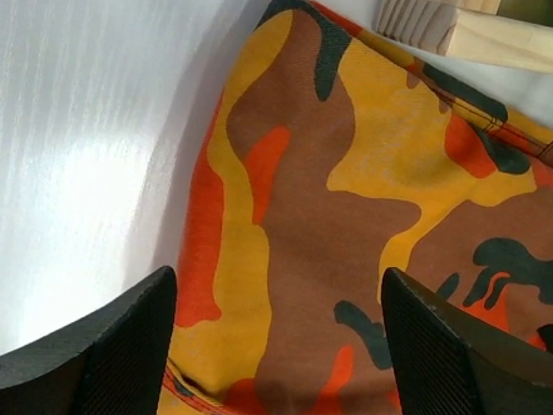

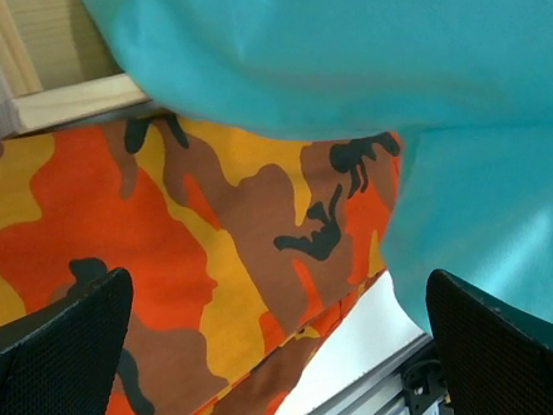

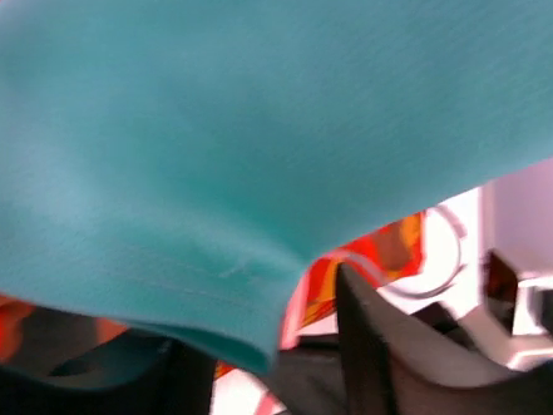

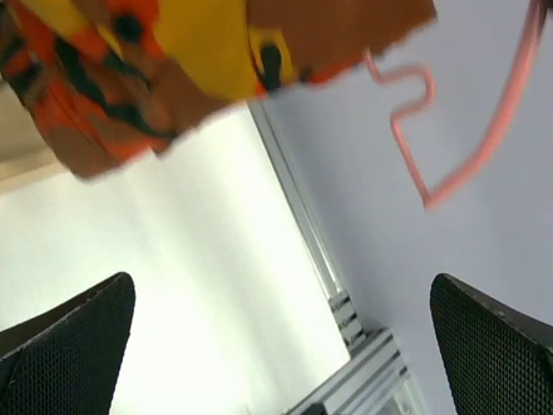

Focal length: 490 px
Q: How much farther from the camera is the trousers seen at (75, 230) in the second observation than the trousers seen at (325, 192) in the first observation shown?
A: 59mm
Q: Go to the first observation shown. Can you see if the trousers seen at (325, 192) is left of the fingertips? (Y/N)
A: N
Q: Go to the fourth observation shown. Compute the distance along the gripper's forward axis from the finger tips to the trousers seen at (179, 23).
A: About 167mm
